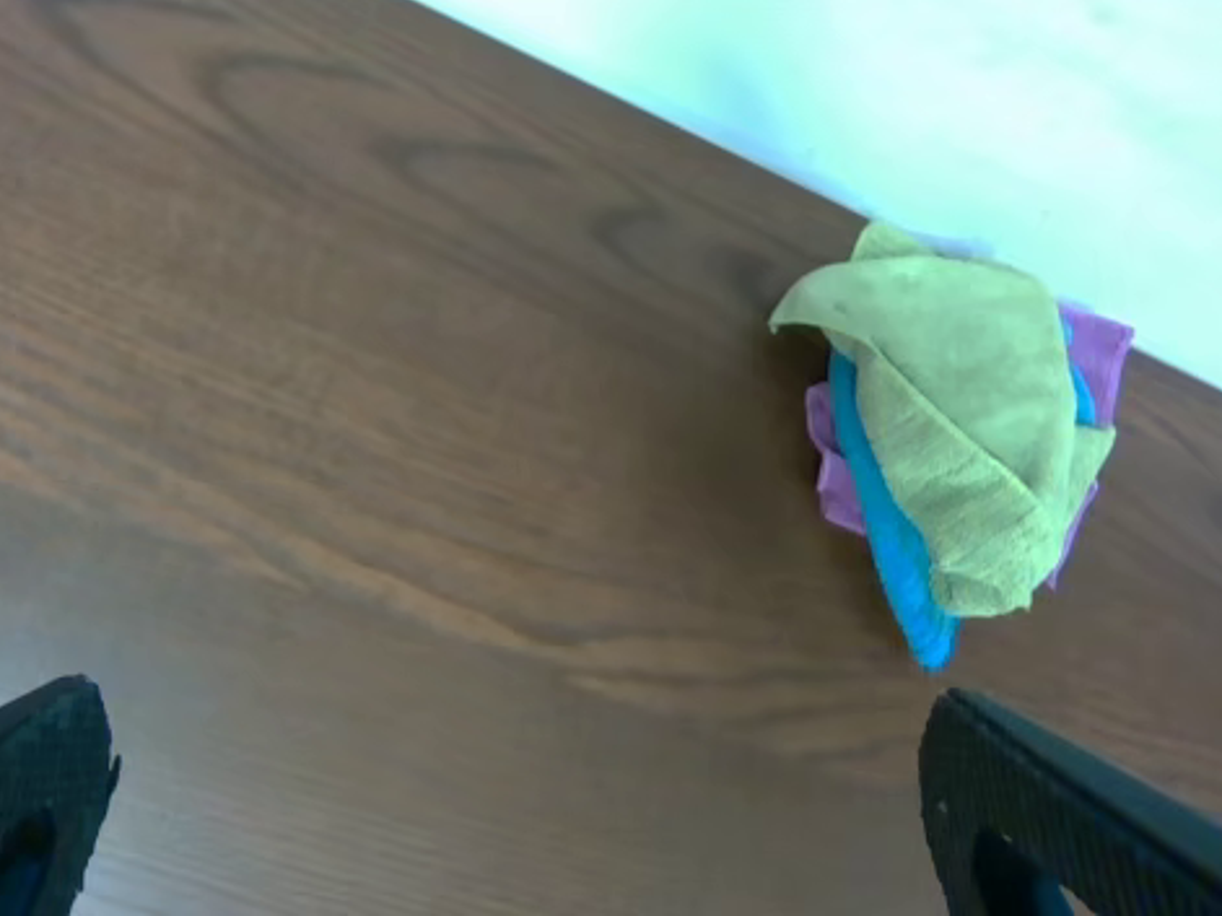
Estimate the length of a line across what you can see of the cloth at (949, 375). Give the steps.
Real size ~ 23.3 cm
Edge pixels: (865, 232), (1057, 559)
Size in the image = sqrt((1057 - 865)**2 + (559 - 232)**2) = 379 px
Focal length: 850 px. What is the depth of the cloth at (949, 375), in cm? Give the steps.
Distance = focal length * real size / size in the image = 850 * 23.3 / 379 = 52.3 cm
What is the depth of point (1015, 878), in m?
0.082
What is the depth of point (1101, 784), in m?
0.070
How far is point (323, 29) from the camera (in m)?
0.489
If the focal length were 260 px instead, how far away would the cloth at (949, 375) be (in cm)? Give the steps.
Distance = focal length * real size / size in the image = 260 * 23.3 / 379 = 16.0 cm
